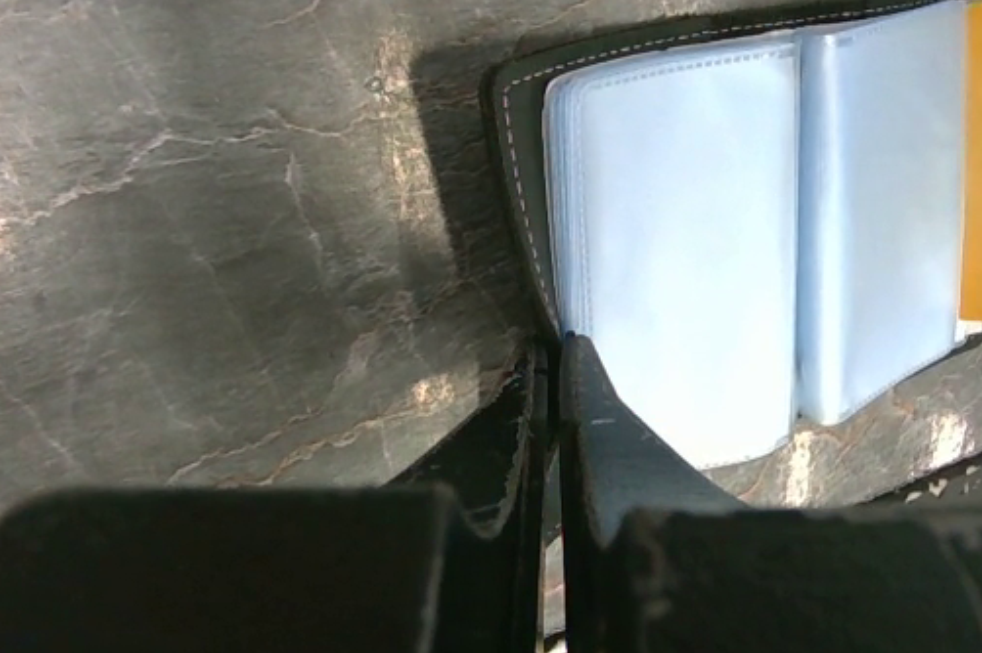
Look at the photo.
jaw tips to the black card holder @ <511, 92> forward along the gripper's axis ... 3.0 cm
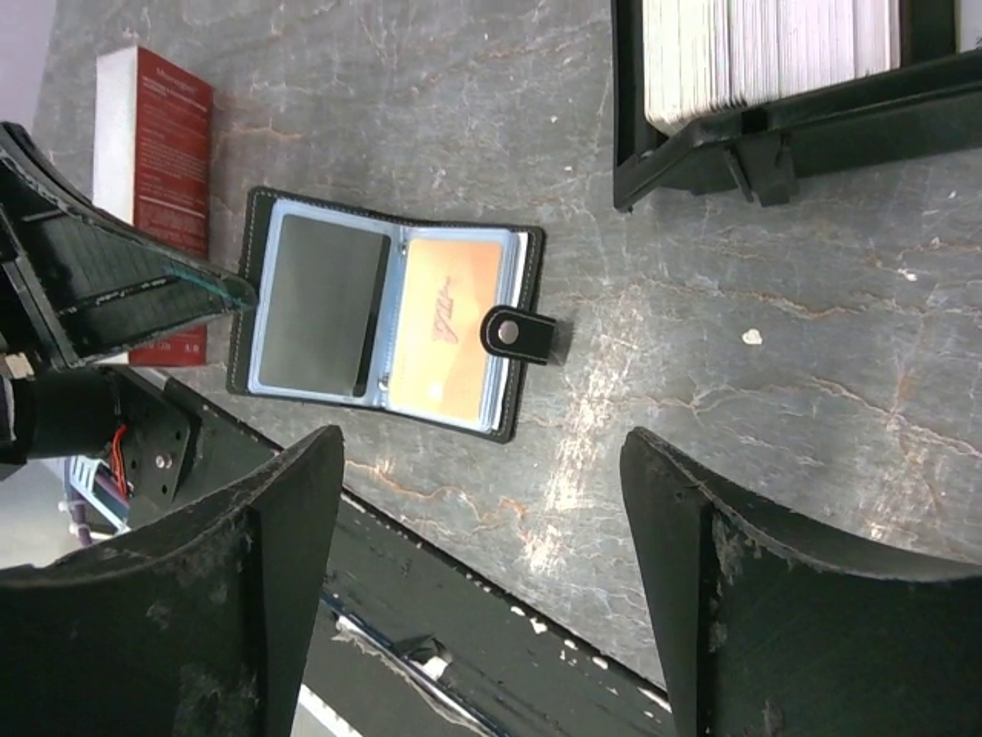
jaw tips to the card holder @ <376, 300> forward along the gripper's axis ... 14.4 cm
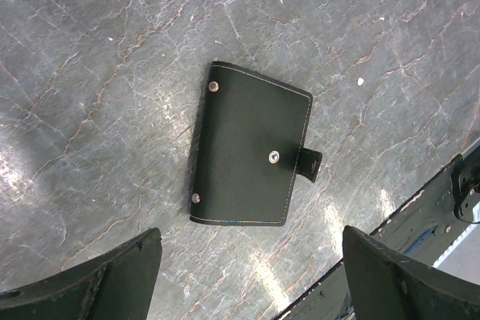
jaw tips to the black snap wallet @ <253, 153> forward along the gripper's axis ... 8.3 cm
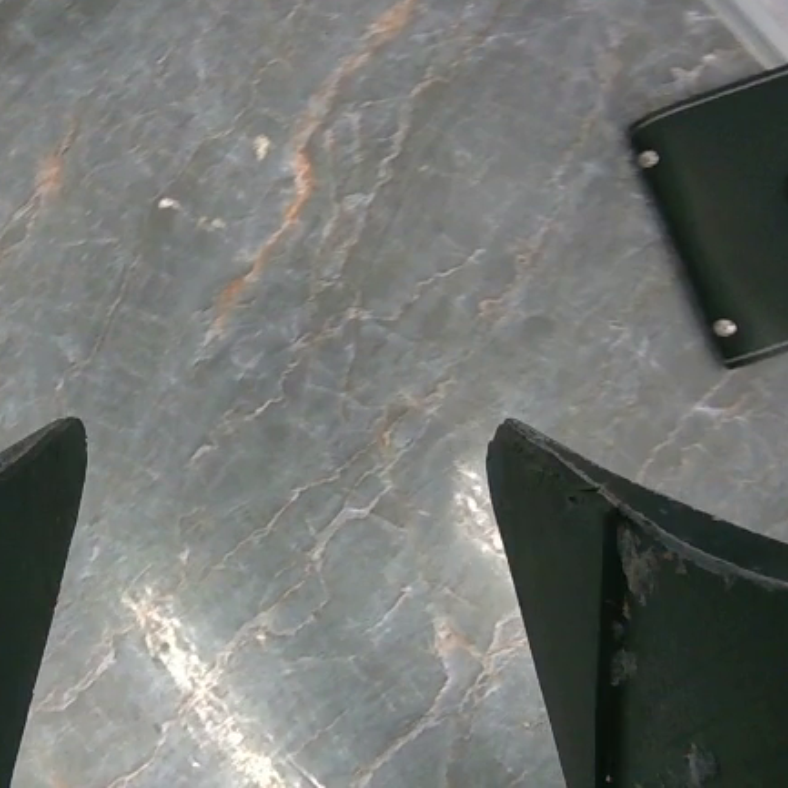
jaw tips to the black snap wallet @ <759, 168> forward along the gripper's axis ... 14.5 cm
